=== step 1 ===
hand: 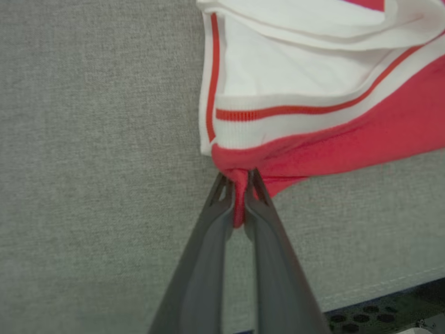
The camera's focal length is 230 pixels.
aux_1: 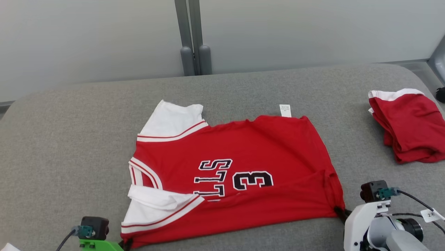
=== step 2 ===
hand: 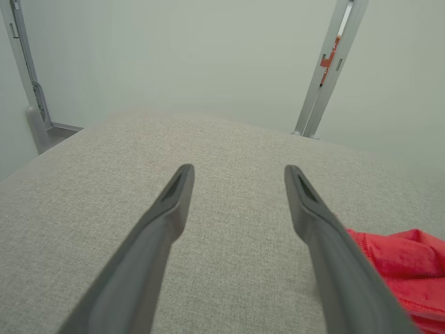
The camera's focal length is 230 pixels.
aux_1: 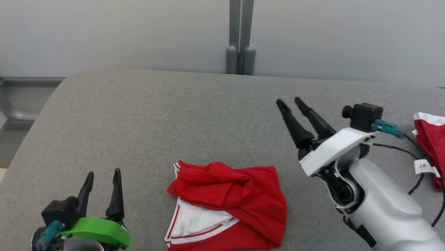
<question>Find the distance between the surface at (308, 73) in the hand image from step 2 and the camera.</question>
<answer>70.1 cm, roughly.</answer>
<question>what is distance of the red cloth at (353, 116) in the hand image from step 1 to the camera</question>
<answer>11.8 cm from the camera.</answer>
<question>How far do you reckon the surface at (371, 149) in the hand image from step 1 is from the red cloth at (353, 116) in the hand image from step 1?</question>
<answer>2.5 cm</answer>
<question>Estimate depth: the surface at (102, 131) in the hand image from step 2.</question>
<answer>The surface at (102, 131) in the hand image from step 2 sits about 40.1 cm away.</answer>
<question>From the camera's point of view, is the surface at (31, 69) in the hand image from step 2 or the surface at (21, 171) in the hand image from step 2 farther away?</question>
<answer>It would be the surface at (31, 69) in the hand image from step 2.</answer>
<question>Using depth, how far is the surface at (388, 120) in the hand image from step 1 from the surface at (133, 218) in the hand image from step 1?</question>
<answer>Just about 15.3 cm.</answer>
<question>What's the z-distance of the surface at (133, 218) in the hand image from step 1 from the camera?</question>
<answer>Around 11.9 cm.</answer>
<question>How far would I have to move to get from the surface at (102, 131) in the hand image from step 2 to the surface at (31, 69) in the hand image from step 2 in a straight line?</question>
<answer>I'd say 71.2 cm.</answer>
